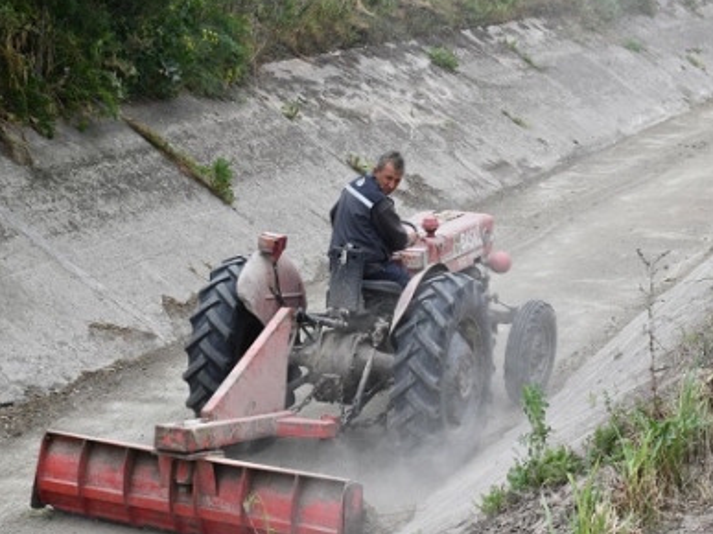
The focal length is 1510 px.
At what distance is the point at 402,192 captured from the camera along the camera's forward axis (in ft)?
61.5

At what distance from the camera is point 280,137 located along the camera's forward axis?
18.3m

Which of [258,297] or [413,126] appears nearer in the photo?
[258,297]

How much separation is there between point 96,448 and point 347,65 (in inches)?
518

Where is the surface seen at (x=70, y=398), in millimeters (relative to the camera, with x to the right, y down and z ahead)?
(-2187, 1009, 11654)

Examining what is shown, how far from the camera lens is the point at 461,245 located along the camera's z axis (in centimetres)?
1144

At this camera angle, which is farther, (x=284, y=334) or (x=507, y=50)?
(x=507, y=50)

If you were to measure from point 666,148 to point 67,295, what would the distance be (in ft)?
44.6

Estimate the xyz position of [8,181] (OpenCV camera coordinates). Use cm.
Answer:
(-318, -78, 1393)

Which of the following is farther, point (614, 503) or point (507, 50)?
point (507, 50)

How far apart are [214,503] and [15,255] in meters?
5.06

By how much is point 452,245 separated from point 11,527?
384 cm

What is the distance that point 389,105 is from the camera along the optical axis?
2104 cm

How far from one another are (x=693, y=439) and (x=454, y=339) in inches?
99.9

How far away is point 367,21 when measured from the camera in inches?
905

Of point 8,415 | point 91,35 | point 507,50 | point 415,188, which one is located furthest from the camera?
point 507,50

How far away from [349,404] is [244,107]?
905 cm

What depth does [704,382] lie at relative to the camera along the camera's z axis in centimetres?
846

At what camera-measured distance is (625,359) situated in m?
11.5

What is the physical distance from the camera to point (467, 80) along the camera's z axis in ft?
77.4

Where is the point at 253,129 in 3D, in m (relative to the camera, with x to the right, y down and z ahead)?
(-1.23, -1.63, 18.03)

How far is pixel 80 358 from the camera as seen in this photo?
484 inches

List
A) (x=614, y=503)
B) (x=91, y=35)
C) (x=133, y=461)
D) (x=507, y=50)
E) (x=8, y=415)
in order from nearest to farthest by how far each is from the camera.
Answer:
(x=614, y=503)
(x=133, y=461)
(x=8, y=415)
(x=91, y=35)
(x=507, y=50)
